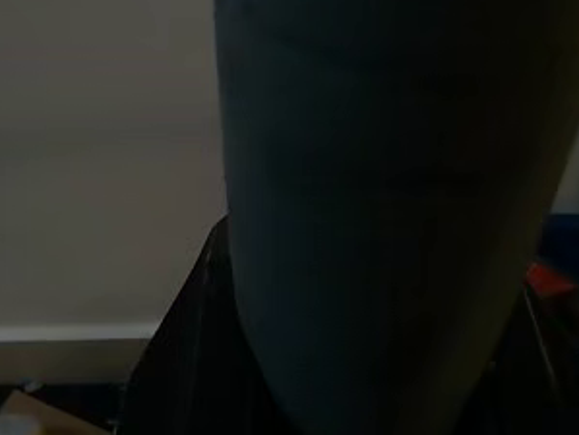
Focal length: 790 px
Estimate how far from the lens the surface at (308,406) is.
A) 2.6 inches
B) 1.4 inches
=> A
How far apart are the surface at (308,406) and the surface at (334,347) in real space, point to point (inches)?
=> 0.3 inches.
Where along the depth axis is the surface at (314,397), counting from the camera?
A) 1.8 inches
B) 0.8 inches
C) 2.6 inches
D) 1.2 inches
=> C
i need the depth for the surface at (378,408)
A) 2.6 inches
B) 12.4 inches
C) 4.4 inches
D) 7.4 inches
=> A
